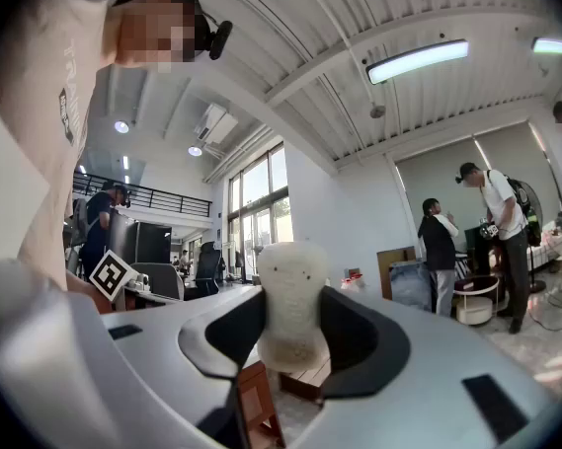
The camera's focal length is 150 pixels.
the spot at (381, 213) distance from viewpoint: 2253 millimetres
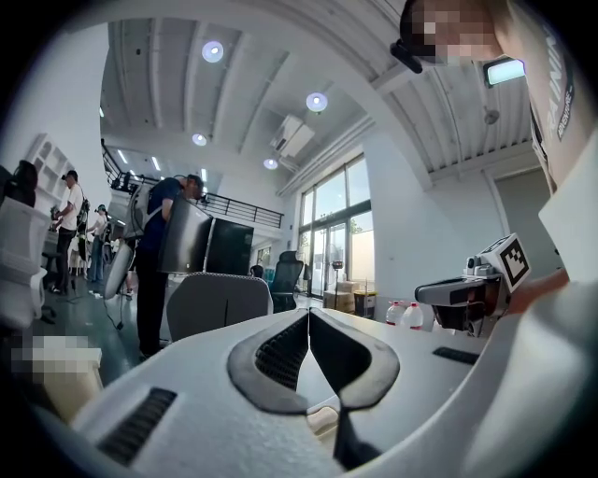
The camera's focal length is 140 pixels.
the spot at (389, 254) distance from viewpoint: 2499 millimetres
